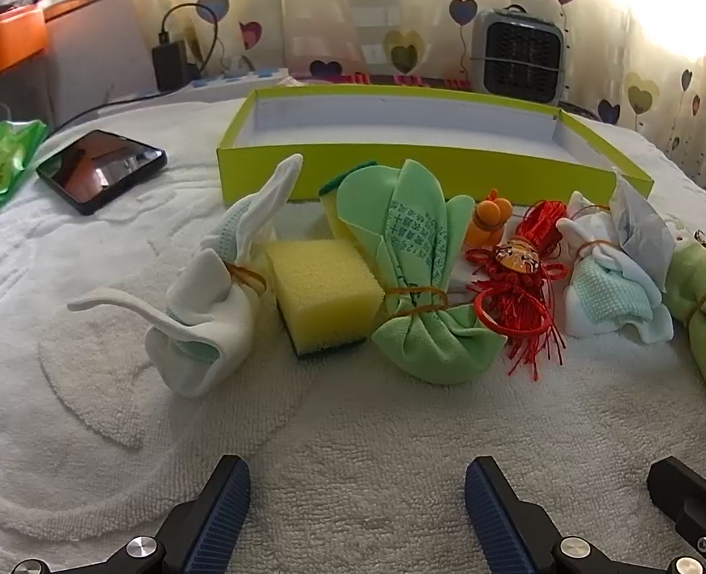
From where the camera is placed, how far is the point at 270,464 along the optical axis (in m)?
0.116

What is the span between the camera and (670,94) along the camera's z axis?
541mm

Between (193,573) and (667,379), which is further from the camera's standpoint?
(667,379)

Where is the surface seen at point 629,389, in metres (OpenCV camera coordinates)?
(0.112, 0.037, 0.138)

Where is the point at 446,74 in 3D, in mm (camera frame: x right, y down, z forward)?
(141, -334, 579)

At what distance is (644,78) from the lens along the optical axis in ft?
1.768

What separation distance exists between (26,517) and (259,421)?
0.094 metres

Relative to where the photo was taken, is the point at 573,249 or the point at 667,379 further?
the point at 573,249

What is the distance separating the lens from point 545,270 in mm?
171

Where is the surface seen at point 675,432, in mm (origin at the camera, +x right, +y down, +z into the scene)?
(128, 51, 121)

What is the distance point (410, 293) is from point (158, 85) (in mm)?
499

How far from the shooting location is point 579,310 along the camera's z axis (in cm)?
15.6

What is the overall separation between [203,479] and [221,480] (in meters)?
0.024

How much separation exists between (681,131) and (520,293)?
81.1cm

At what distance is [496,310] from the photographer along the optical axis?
157mm

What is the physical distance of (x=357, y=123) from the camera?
1.110 feet

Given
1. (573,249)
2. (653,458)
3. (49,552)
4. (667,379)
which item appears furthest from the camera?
(573,249)

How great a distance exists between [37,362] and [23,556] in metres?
0.087

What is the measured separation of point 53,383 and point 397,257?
0.147 m

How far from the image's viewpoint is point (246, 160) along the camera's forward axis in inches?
8.48

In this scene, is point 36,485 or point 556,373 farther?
point 556,373

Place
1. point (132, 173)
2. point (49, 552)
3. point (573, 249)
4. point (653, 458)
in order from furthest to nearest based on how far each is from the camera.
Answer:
point (132, 173), point (573, 249), point (653, 458), point (49, 552)

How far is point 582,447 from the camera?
120 mm
